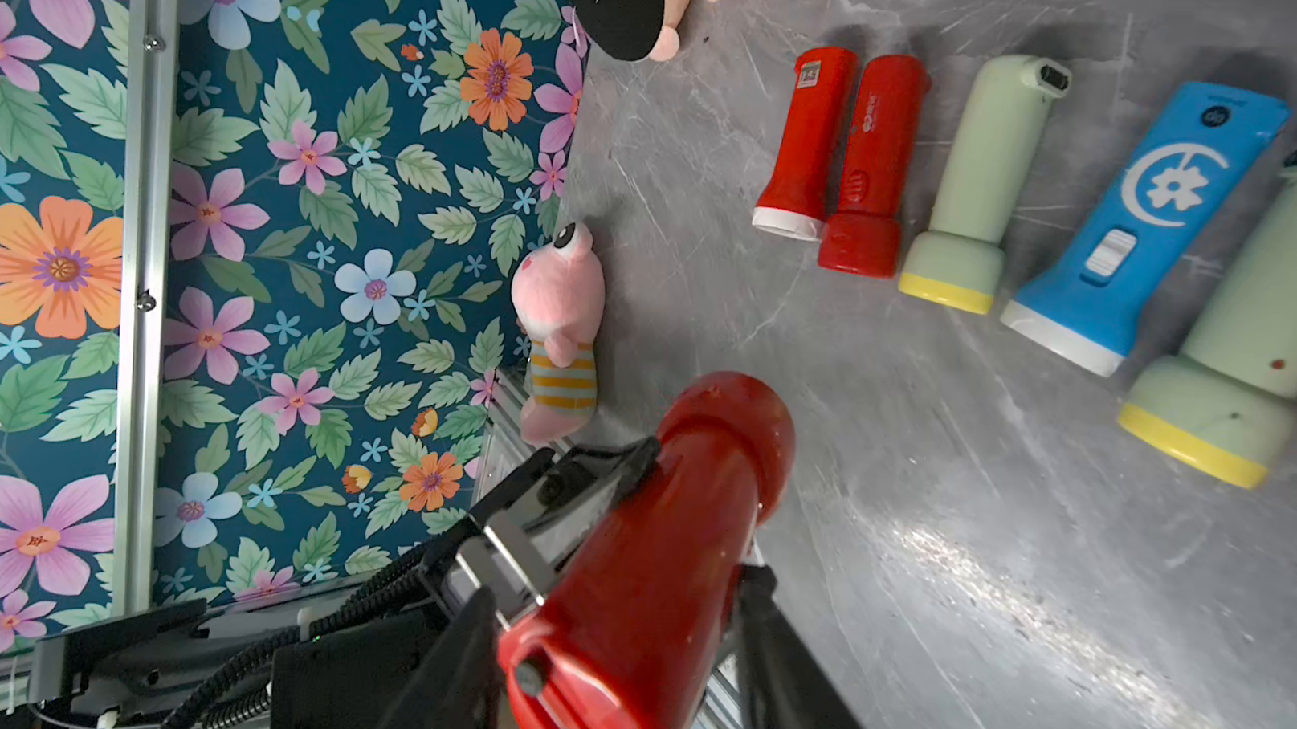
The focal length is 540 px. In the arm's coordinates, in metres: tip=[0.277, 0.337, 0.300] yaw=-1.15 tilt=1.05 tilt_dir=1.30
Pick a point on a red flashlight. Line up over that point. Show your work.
Red flashlight: pixel (858, 248)
Going straight down, the gripper lands at: (1076, 468)
Gap right in the image ≈ -0.080 m
Gap up in the image ≈ 0.110 m
Image right, in the arm's axes = (cos(yaw), sin(yaw)) = (cos(-1.15), sin(-1.15)) = (0.408, -0.913)
Image up, in the arm's axes = (-sin(yaw), cos(yaw)) = (0.913, 0.408)
Move = gap right × image right + gap up × image up = -0.080 × (0.408, -0.913) + 0.110 × (0.913, 0.408) = (0.068, 0.118) m
Target = tip + move = (0.277, 0.337) + (0.068, 0.118) = (0.345, 0.455) m
Distance to move = √(0.068² + 0.118²) = 0.136 m
Already lined up (within 0.02 m)? 0.136 ≥ 0.02, so no
